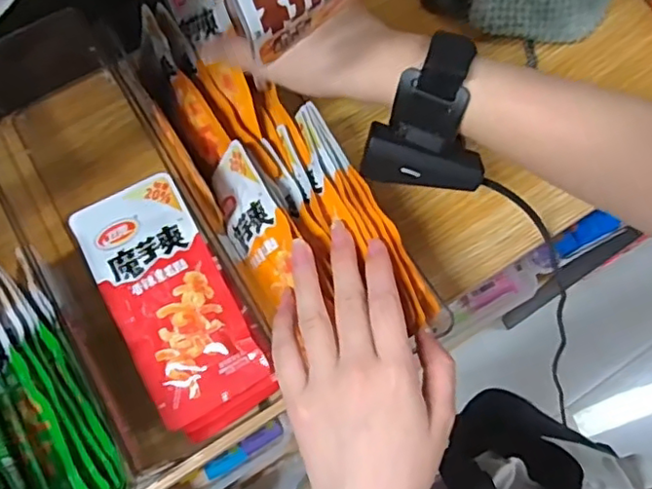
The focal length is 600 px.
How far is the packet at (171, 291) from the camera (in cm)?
37.9
